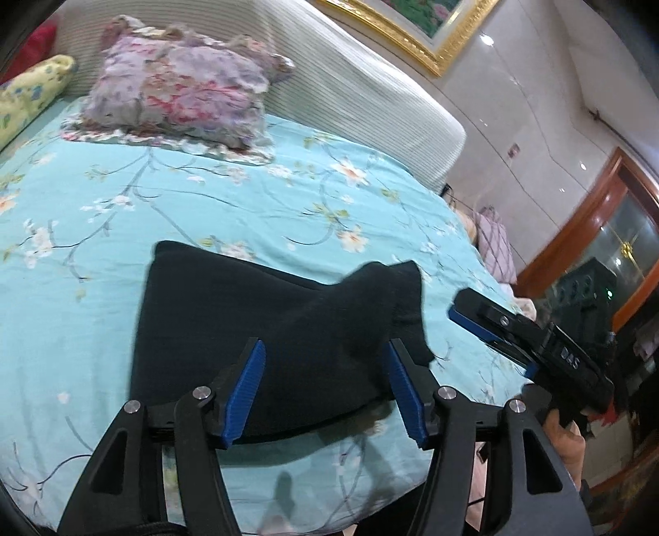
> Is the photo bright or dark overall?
Fairly bright
> Report the depth value at the surface at (x=230, y=110).
It's about 36.9 cm away.
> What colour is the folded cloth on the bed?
The folded cloth is black.
> Compared with the surface at (x=211, y=244), is the surface at (x=502, y=251) closer to the camera?
no
> how far away is the bed at (x=124, y=215) from the camera in this shot
Around 22.7 cm.
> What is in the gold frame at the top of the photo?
A picture, only partly visible
> How far is the bed at (x=124, y=215) to the surface at (x=230, y=110)?
It comes to 27.9 cm.
